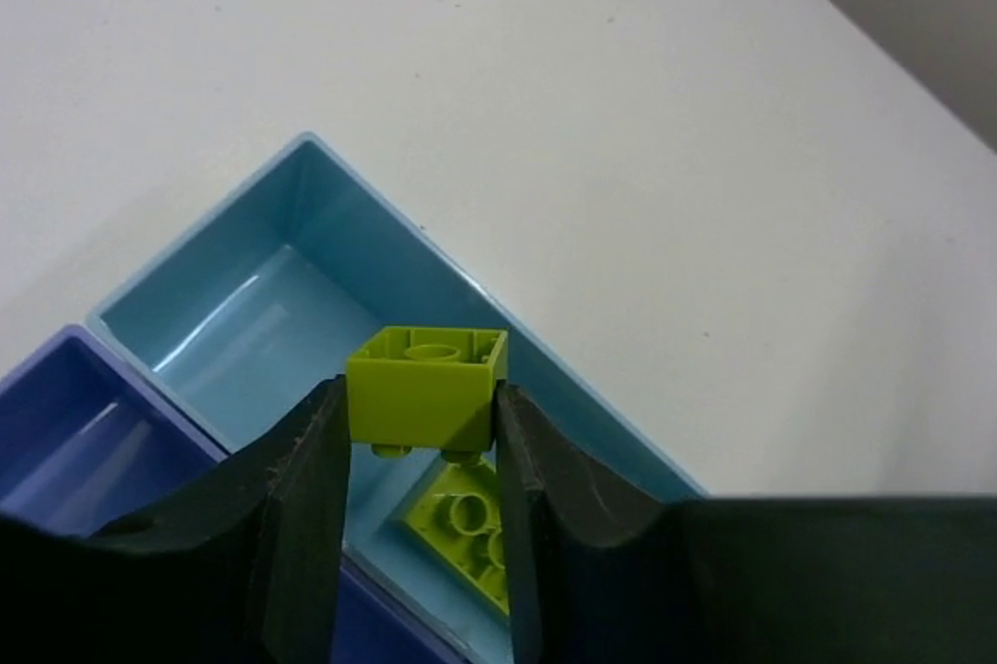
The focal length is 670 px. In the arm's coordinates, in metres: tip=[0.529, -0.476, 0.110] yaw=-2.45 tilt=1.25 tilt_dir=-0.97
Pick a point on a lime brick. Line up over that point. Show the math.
Lime brick: pixel (428, 374)
Spot straight below the gripper: (424, 398)
Offset right in the image ≈ -0.002 m
Offset up in the image ≈ 0.003 m
Image right, in the arm's axes = (cos(yaw), sin(yaw)) = (cos(-2.45), sin(-2.45)) = (-0.770, -0.638)
Image up, in the arm's axes = (-sin(yaw), cos(yaw)) = (0.638, -0.770)
Move = offset right × image right + offset up × image up = -0.002 × (-0.770, -0.638) + 0.003 × (0.638, -0.770) = (0.003, -0.001) m
New position = tip + move = (0.529, -0.476) + (0.003, -0.001) = (0.532, -0.477) m
Length of the move = √(0.003² + (-0.001)²) = 0.003 m
Lined up already (within 0.02 m)? 0.003 < 0.02, so yes
